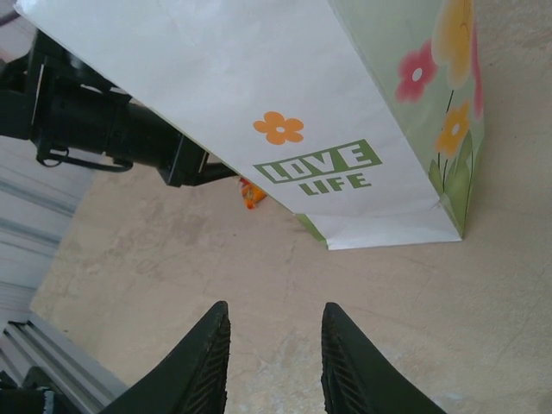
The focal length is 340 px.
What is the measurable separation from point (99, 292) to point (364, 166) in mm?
484

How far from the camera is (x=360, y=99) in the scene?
0.465 feet

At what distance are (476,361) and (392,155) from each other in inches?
5.67

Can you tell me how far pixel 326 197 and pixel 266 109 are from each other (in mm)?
88

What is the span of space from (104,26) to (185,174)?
0.200 m

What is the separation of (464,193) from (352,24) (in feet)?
0.524

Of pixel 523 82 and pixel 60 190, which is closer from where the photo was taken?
pixel 523 82

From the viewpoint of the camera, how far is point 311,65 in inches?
5.14

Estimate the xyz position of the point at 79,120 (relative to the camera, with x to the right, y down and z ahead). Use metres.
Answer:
(-0.163, -0.071, 0.283)

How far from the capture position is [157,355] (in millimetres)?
384

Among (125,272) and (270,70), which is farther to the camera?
(125,272)

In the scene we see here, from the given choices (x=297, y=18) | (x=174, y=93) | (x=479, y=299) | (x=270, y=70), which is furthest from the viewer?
(x=479, y=299)

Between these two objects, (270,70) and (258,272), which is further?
(258,272)

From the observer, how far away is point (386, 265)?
10.55 inches

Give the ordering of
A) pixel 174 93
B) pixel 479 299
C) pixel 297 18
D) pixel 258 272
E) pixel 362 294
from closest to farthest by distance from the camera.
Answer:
pixel 297 18
pixel 174 93
pixel 479 299
pixel 362 294
pixel 258 272

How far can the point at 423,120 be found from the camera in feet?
0.533

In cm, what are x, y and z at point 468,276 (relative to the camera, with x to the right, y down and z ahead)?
(13.3, 4.9, 23.1)

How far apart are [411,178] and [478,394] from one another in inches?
5.42

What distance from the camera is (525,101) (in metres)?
0.255

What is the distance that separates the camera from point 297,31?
0.119 meters

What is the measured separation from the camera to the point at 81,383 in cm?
45.7

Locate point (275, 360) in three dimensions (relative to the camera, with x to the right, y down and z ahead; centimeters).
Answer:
(0.1, 13.4, 29.3)

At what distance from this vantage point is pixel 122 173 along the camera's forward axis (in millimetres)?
648
